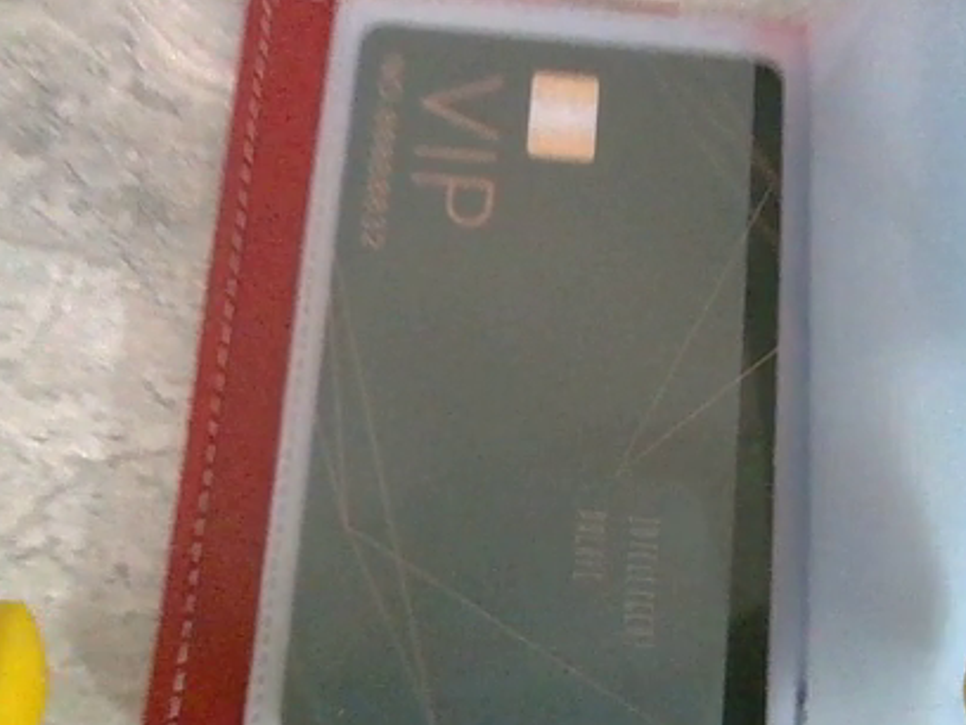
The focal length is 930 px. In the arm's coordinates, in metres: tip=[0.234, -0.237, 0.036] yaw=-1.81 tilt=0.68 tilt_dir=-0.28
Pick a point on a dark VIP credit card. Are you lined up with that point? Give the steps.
Dark VIP credit card: pixel (536, 553)
Going straight down, the gripper lands at: (502, 643)
Gap right in the picture ≈ 0.005 m
Gap up in the picture ≈ 0.010 m
Picture right, in the arm's axes = (cos(yaw), sin(yaw)) = (cos(-1.81), sin(-1.81)) = (-0.237, -0.972)
Picture up, in the arm's axes = (-sin(yaw), cos(yaw)) = (0.972, -0.237)
Move = gap right × picture right + gap up × picture up = 0.005 × (-0.237, -0.972) + 0.010 × (0.972, -0.237) = (0.009, -0.007) m
Target = tip + move = (0.234, -0.237) + (0.009, -0.007) = (0.243, -0.244) m
Distance to move = √(0.009² + (-0.007)²) = 0.011 m
Lined up (within 0.02 m)? 0.011 < 0.02, so yes
